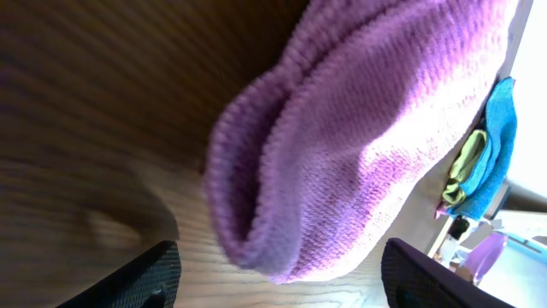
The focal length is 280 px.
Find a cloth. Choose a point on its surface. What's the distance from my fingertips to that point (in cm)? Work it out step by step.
Where the fingertips would meet: pixel (273, 252), depth ≈ 9.5 cm
Cloth: pixel (472, 209), depth ≈ 54.3 cm
Forward = object depth - fingertip depth = 54.3 - 9.5 = 44.8 cm
Right of the fingertips ≈ 38.9 cm
Down from the fingertips ≈ 7.4 cm
Distance = √(forward² + right² + down²) = √(44.8² + 38.9² + 7.4²) = 59.8 cm
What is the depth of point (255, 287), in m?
0.163
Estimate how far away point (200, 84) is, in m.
0.084
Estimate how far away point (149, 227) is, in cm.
9.2
